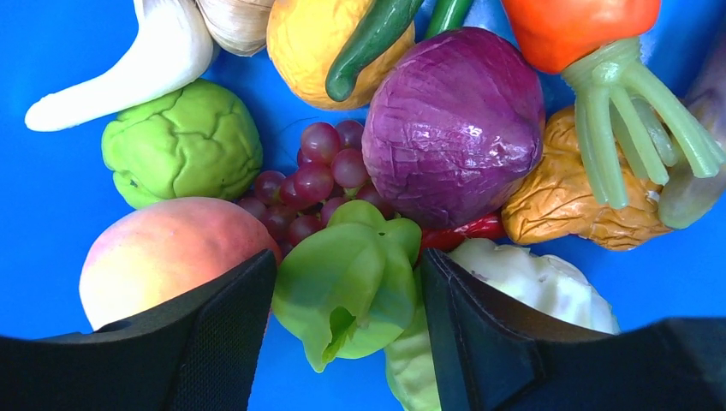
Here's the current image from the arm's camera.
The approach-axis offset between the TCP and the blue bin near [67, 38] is 7.0 centimeters.
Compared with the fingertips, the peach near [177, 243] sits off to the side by 5.7 centimeters left.
